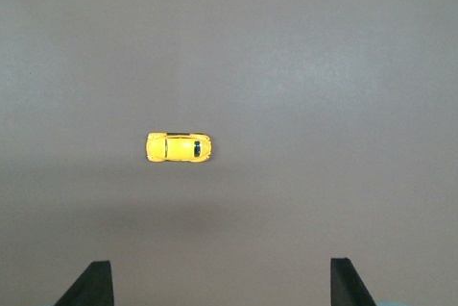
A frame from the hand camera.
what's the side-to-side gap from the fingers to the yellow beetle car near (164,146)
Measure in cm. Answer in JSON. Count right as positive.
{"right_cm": -11.5}
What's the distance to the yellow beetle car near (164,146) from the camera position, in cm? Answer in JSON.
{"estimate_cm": 58.5}
